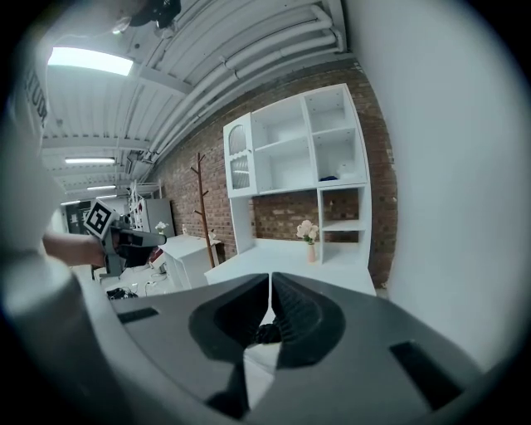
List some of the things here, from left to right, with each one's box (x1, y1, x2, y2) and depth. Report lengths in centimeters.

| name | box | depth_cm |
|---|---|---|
| white cabinet | [159, 235, 219, 291] | 116.2 |
| white hutch cabinet | [206, 84, 374, 293] | 71.8 |
| white cabinet | [224, 114, 257, 198] | 91.6 |
| flower vase | [308, 244, 316, 263] | 81.0 |

